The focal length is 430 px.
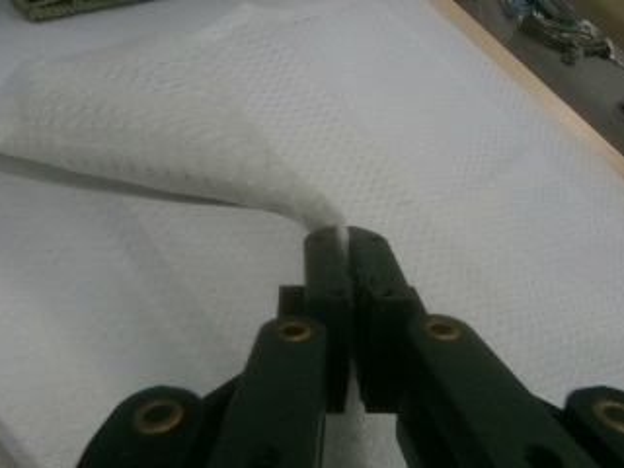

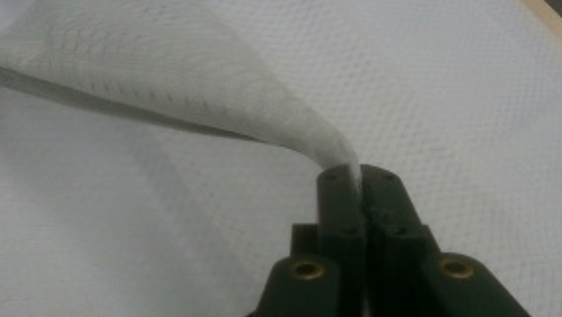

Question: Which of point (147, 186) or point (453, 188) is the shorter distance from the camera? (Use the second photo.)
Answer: Point (147, 186) sits closer.

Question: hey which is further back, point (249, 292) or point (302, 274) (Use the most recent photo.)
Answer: Point (249, 292) is farther.

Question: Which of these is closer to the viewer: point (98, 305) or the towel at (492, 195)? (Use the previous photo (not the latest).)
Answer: Point (98, 305) is in front.

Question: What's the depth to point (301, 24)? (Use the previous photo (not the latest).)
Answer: Its depth is about 328 mm.

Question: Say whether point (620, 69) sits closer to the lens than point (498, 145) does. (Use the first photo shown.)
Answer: no

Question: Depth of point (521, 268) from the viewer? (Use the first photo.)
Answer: Its depth is about 270 mm.

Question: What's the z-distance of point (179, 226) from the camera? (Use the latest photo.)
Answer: It's 200 mm away.

